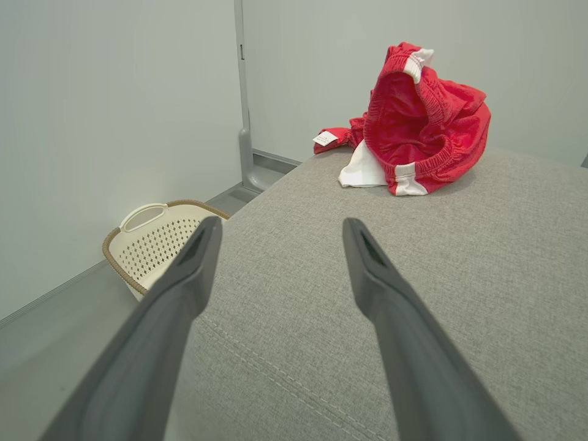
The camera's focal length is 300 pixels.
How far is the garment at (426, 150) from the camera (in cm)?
33.1
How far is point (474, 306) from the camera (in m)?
0.222
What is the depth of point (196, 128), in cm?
74.4
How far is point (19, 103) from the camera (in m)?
0.465
